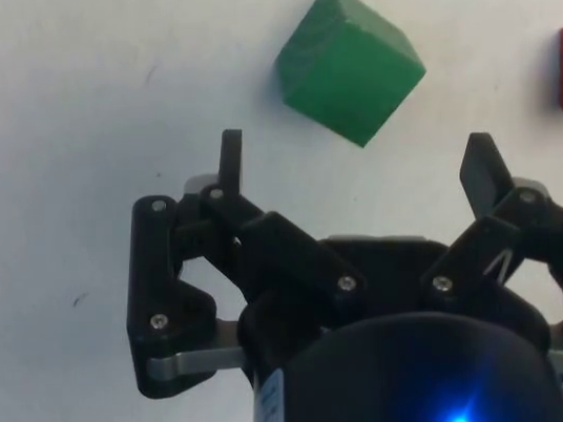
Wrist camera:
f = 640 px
Question: Give me the depth of the spot at [329, 83]. Answer in centimeters.
Answer: 30.1 centimeters

Question: Which has the lower depth value, the spot at [334, 36] or the spot at [108, 203]?
Answer: the spot at [334, 36]

Question: which is nearer, the spot at [319, 216] or the spot at [210, 382]
Answer: the spot at [319, 216]

Question: which of the spot at [348, 43] and the spot at [66, 155] does the camera see from farther away
Answer: the spot at [66, 155]

Question: Can you estimate how far the spot at [319, 216] is from the spot at [329, 83] in centimeters?
Answer: 12.9 centimeters

